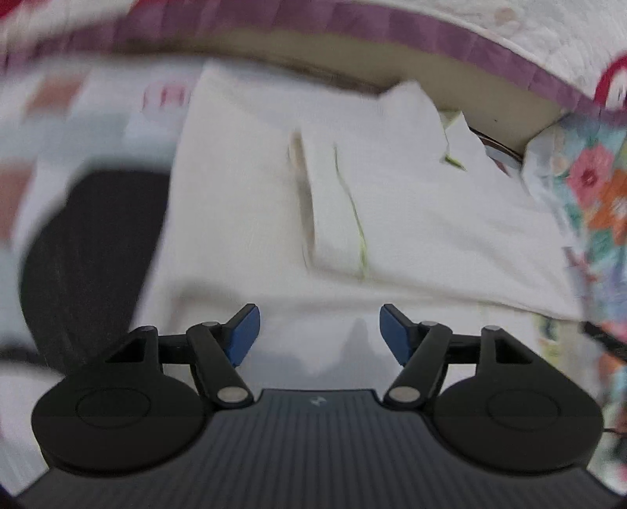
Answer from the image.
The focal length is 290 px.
| far object the surface at (281,296) vs the surface at (153,377) | the surface at (281,296) |
| the surface at (358,115) rearward offset from the surface at (253,291) | 4.8 inches |
| the surface at (467,299) distance from lens | 8.9 inches |
